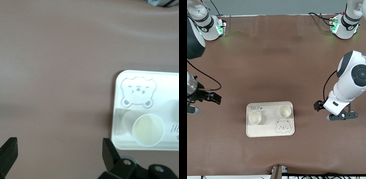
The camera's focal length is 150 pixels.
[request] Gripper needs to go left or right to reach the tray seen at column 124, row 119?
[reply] Right.
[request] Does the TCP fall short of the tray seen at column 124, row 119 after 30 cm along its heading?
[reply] No.
